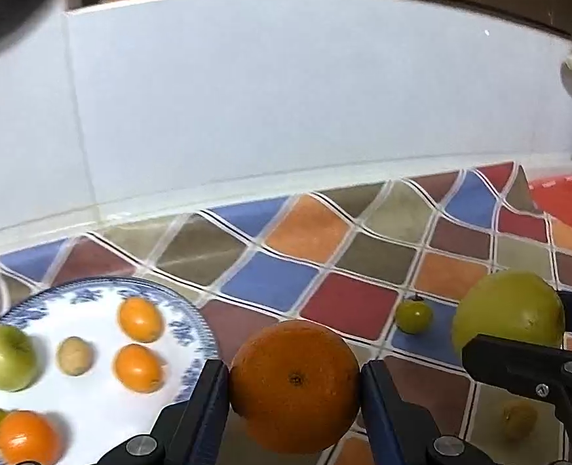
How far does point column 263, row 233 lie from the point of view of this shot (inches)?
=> 15.4 in
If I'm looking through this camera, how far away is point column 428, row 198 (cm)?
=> 43.9 cm
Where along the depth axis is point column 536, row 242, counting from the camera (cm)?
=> 40.8 cm
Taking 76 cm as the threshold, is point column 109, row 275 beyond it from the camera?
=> No
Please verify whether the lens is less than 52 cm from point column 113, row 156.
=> Yes
